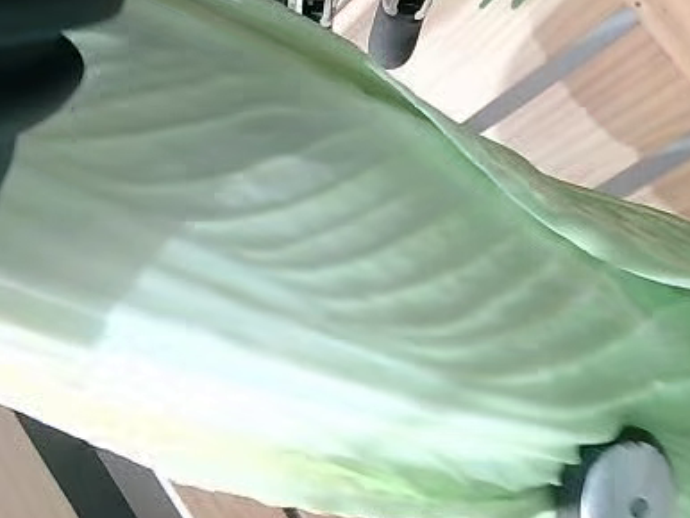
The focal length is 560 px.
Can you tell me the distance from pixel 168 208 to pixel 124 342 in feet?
0.090

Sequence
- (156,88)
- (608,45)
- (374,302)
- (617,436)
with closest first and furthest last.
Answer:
(156,88) < (374,302) < (617,436) < (608,45)

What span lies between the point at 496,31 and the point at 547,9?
0.032 m

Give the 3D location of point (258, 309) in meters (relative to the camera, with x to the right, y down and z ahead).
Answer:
(-0.017, 0.010, 0.108)

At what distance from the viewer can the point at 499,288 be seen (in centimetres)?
12.8

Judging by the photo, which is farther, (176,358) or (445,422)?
(445,422)

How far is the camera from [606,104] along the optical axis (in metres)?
0.368

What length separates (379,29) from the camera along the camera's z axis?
157 mm

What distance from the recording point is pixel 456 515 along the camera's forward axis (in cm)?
14.7

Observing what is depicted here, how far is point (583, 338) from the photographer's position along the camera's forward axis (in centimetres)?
14.6

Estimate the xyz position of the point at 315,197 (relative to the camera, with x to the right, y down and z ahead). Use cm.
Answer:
(-0.6, -1.2, 10.8)

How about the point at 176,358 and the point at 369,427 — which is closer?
the point at 176,358

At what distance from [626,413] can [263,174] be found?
4.59 inches

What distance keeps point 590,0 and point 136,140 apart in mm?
340

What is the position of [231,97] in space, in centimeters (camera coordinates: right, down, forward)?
(-2.2, -3.1, 10.4)

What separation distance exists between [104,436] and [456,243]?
0.084 meters

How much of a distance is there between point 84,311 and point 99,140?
31mm

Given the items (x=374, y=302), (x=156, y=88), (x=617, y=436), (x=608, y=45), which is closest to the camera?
(x=156, y=88)

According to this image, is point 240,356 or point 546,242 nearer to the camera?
point 240,356

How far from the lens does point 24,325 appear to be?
9.7 cm

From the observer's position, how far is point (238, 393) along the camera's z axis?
0.374ft

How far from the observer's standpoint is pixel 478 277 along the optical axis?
0.126m

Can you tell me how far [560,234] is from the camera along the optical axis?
0.137 metres
